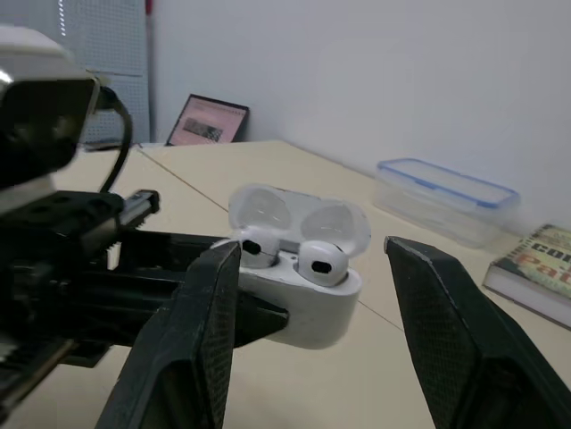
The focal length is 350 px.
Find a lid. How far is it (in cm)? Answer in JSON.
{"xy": [298, 216], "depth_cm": 12.3}
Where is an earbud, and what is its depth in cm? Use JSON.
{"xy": [322, 263], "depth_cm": 11.4}
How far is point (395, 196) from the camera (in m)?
0.568
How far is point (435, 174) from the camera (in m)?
0.616
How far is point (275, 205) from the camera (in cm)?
12.4
